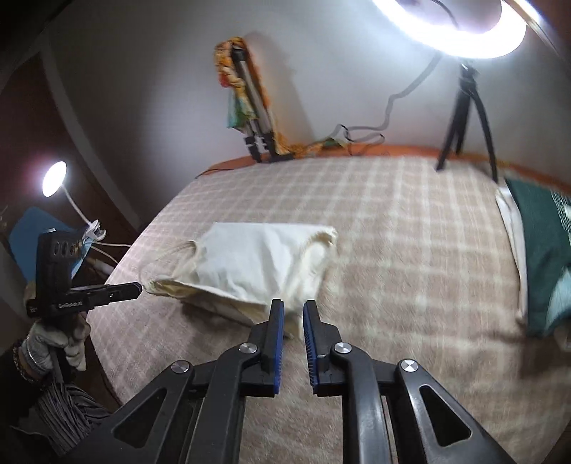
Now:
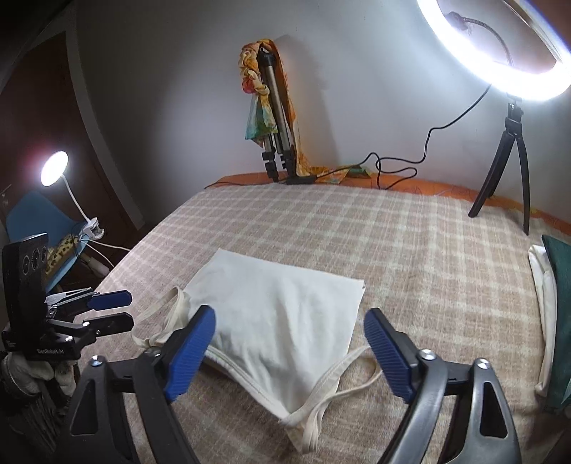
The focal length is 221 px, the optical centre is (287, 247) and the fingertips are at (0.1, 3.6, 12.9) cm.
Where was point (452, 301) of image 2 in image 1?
[417, 239]
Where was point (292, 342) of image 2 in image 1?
[275, 269]
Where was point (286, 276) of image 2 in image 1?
[270, 230]
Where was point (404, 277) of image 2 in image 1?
[371, 223]
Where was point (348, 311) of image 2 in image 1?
[321, 249]
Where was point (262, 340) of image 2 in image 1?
[251, 274]
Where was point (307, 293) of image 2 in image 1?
[287, 236]
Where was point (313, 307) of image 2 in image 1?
[292, 245]
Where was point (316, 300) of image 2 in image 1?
[294, 240]
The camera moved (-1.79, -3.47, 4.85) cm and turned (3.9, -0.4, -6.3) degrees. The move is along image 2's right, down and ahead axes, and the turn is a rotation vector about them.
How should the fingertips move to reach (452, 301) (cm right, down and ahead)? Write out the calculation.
Match in image 1: (417, 239)
Lens distortion: too large to triangulate
Estimated depth ≈ 17.4 cm
Right of the camera ≈ 16.8 cm
Down from the camera ≈ 5.5 cm
Offset = (right, down, depth) - fingertips = (16.8, 5.5, 17.4) - (0.1, 3.6, 12.9) = (16.7, 1.9, 4.5) cm
Between the fingers? no
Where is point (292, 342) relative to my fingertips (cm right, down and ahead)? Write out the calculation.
Match in image 1: (275, 269)
Lens distortion: too large to triangulate
Estimated depth ≈ 18.5 cm
Right of the camera ≈ 0.4 cm
Down from the camera ≈ 8.4 cm
Offset = (right, down, depth) - fingertips = (0.4, 8.4, 18.5) - (0.1, 3.6, 12.9) = (0.3, 4.8, 5.6) cm
Between the fingers? no
